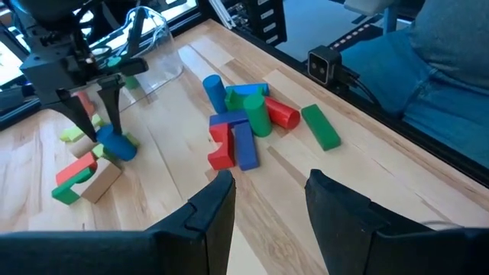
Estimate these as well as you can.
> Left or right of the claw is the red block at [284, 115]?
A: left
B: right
B
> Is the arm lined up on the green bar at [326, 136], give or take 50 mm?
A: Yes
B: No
B
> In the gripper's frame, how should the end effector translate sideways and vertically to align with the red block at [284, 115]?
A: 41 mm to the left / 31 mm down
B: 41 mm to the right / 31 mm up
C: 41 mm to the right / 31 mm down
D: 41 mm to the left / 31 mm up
C
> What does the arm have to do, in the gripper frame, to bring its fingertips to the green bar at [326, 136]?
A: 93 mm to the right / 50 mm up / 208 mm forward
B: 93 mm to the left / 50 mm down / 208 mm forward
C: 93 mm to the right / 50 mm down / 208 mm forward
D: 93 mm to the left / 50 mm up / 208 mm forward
C
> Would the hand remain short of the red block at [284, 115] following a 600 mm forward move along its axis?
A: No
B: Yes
A
